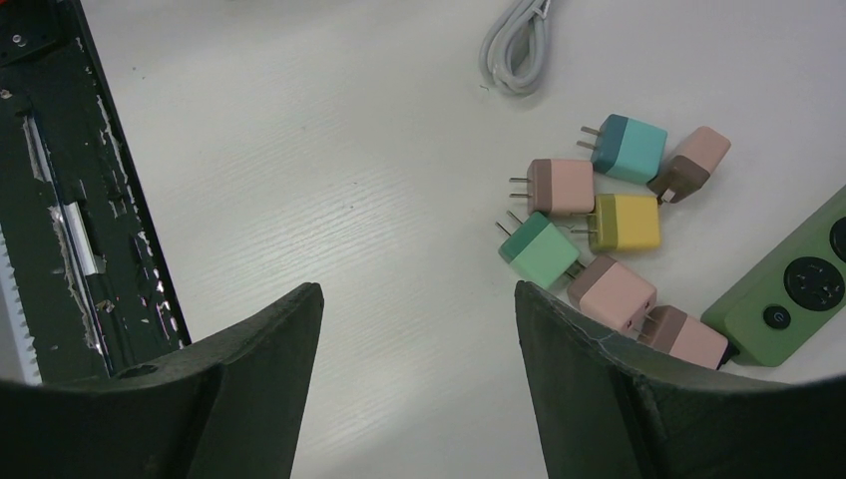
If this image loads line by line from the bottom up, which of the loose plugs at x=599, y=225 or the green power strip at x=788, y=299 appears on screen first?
The green power strip
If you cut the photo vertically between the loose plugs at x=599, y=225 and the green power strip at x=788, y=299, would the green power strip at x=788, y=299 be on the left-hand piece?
No
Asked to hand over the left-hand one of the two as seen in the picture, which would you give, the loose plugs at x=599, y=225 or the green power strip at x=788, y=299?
The loose plugs
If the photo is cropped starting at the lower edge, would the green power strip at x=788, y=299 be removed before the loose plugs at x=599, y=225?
Yes
